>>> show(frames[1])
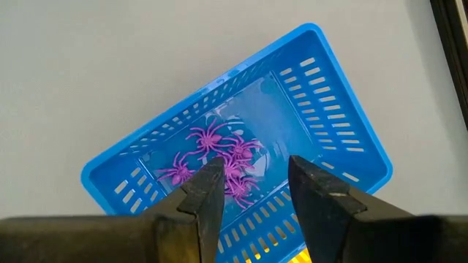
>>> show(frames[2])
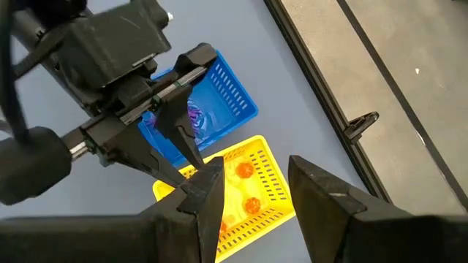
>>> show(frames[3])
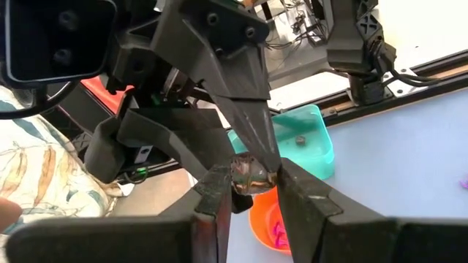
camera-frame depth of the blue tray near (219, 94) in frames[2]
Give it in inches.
14.7 inches.
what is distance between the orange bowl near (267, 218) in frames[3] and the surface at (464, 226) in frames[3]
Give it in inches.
14.7 inches.
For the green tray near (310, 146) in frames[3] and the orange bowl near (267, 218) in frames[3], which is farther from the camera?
The green tray.
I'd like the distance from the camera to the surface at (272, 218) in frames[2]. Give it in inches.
12.2 inches.
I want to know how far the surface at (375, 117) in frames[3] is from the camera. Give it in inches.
17.2 inches.
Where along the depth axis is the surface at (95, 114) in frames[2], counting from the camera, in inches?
6.7 inches.
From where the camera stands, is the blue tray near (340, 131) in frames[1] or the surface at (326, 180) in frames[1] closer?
The surface at (326, 180) in frames[1].
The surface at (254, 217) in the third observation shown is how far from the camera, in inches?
14.2 inches.
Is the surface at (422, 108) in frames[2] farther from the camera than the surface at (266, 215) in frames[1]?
Yes.
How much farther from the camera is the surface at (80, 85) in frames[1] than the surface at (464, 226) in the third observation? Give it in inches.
5.1 inches.
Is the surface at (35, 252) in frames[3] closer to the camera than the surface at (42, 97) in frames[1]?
Yes.
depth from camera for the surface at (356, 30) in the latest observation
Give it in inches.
13.4 inches.
